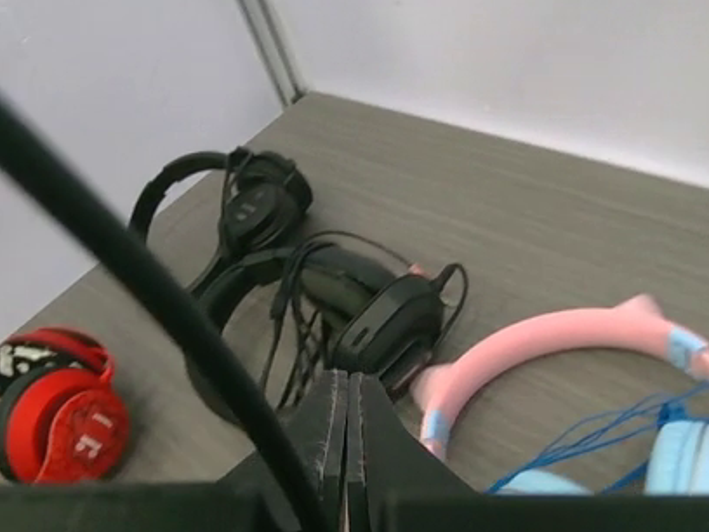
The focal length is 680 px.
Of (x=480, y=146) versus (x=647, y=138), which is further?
(x=480, y=146)

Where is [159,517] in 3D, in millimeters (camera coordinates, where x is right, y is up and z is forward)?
(-10, -13, 34)

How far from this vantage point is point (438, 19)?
0.619m

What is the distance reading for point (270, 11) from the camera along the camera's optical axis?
783 mm

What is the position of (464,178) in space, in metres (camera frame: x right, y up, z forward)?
(0.098, 0.077, 0.609)

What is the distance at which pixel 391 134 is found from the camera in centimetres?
69.3

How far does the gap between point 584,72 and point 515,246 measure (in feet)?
0.489

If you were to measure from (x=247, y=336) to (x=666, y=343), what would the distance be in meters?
0.311

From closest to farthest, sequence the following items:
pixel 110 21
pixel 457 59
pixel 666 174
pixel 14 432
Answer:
pixel 14 432
pixel 666 174
pixel 457 59
pixel 110 21

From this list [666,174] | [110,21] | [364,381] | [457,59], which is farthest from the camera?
[110,21]

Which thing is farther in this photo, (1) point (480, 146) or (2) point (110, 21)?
(2) point (110, 21)

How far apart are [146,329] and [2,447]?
0.575 feet

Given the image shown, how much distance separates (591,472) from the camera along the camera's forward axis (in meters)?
0.378

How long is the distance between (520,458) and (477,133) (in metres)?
0.348

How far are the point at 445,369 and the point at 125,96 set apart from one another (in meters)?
0.478

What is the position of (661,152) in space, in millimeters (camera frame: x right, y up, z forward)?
(241, 89, 538)

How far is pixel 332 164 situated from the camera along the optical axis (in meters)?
0.689

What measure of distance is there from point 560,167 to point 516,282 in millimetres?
134

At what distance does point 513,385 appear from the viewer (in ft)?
1.436

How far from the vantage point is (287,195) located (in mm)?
574

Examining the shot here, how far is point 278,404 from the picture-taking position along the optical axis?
1.596ft

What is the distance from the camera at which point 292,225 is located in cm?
57.1
